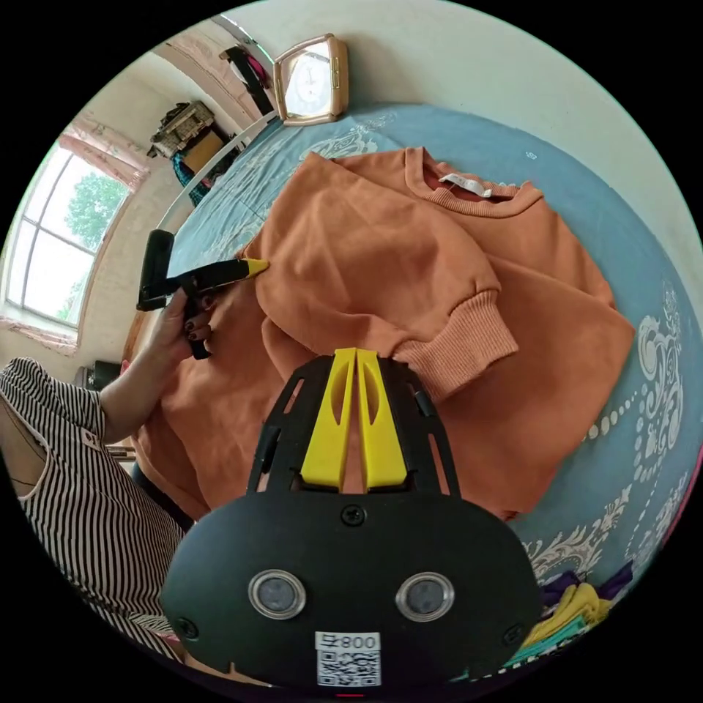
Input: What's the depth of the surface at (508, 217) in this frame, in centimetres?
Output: 17
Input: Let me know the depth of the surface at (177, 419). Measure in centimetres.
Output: 27
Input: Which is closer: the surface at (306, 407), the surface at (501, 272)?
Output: surface at (306, 407)
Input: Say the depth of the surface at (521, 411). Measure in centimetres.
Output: 14
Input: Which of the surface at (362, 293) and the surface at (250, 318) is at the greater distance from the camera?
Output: surface at (250, 318)
